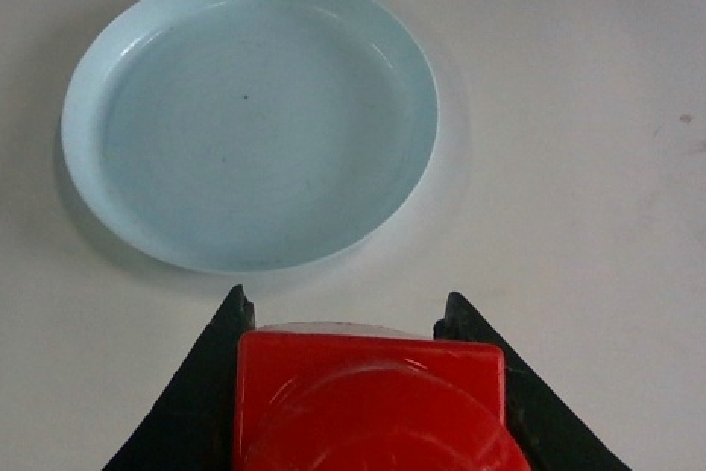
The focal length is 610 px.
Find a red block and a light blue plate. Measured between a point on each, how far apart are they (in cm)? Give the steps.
Red block: pixel (369, 441), depth: about 6.2 cm
Light blue plate: pixel (249, 114), depth: about 31.1 cm
Gap across the image: about 6.3 cm
Depth gap = 31.1 - 6.2 = 24.9 cm
Straight-line distance = sqrt(gap across the image^2 + depth gap^2) = sqrt(6.3^2 + 24.9^2) = 25.7 cm
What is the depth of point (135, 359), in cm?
25.1
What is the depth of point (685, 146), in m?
0.30
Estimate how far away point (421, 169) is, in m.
0.28
